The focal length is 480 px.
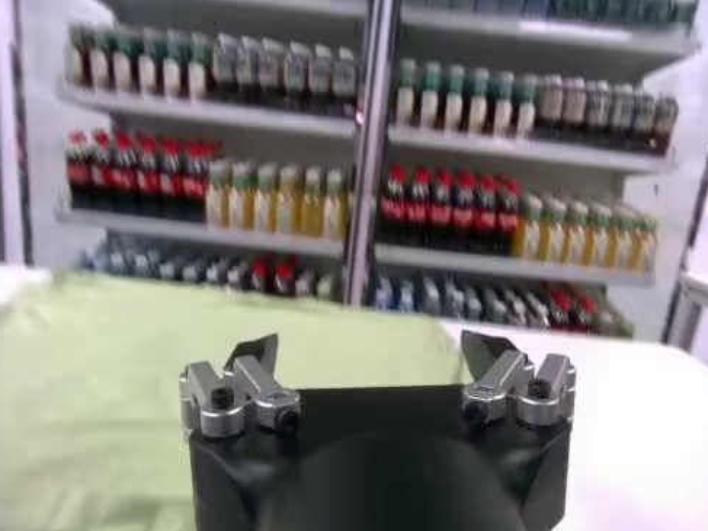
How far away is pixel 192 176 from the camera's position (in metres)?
1.489

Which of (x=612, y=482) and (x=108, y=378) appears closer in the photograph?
(x=612, y=482)

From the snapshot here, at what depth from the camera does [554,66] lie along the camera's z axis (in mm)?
1542

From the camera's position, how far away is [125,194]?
1509mm

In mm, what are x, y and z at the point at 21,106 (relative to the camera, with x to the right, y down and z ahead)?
(-905, -432, 1344)

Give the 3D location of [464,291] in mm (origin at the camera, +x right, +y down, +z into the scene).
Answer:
(375, 88, 1592)

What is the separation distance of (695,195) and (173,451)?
58.36 inches

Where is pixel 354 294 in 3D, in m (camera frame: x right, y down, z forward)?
(0.002, 0.086, 1.408)

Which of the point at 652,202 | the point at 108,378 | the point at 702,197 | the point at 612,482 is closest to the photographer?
the point at 612,482

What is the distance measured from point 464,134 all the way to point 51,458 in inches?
53.40

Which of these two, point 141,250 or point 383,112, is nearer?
point 383,112

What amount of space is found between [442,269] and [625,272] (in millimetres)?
595

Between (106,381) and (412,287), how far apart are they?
1265 mm

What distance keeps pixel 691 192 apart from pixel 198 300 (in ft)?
4.570

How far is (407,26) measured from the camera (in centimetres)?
139.2

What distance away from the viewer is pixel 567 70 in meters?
1.568

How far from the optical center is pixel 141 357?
470 millimetres

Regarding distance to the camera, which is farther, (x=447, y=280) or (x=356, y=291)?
(x=447, y=280)

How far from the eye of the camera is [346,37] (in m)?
1.543

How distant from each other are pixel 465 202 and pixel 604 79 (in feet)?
2.305

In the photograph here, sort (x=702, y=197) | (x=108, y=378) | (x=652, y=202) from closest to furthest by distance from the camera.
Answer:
(x=108, y=378) < (x=702, y=197) < (x=652, y=202)

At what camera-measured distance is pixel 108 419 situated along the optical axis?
365mm

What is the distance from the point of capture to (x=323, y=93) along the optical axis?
144.3 centimetres
